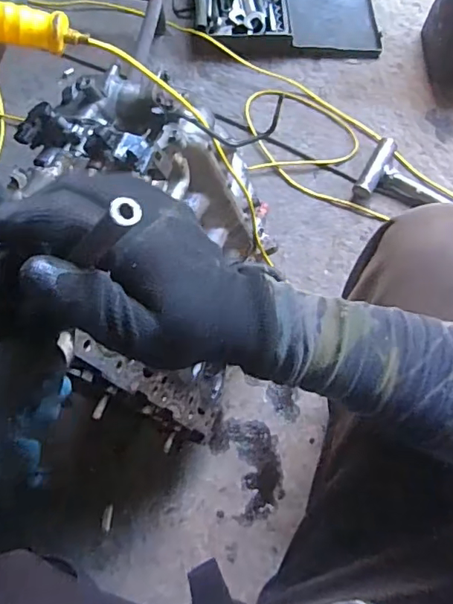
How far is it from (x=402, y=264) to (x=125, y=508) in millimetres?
570

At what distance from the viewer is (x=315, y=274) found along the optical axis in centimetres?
91.5

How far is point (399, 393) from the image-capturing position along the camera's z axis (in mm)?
326

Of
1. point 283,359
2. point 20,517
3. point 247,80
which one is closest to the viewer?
point 283,359

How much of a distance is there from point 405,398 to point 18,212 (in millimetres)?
243

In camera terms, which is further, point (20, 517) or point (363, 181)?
point (363, 181)

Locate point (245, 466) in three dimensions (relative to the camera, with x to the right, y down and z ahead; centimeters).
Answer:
(3.1, 23.0, 82.3)

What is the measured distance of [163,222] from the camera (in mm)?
274

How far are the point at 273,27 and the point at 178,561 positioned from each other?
0.97 metres

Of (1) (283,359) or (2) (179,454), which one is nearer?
(1) (283,359)

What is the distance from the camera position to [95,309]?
0.836 feet

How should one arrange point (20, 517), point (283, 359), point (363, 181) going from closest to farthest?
point (283, 359), point (20, 517), point (363, 181)

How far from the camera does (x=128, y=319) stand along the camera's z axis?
26.3cm

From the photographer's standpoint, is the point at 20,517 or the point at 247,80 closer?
the point at 20,517

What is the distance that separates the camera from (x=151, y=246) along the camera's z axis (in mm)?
262

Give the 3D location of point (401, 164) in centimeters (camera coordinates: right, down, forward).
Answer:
(34.3, -27.8, 96.9)

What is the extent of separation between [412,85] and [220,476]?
0.83m

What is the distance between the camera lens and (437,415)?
32.4 cm

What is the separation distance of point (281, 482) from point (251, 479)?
0.147 feet

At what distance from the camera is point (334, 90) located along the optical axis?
3.329ft

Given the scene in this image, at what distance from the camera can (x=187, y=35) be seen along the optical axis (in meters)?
1.04

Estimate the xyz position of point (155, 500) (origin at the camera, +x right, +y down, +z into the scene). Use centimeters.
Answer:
(-9.8, 27.0, 80.9)

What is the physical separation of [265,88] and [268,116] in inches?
2.94
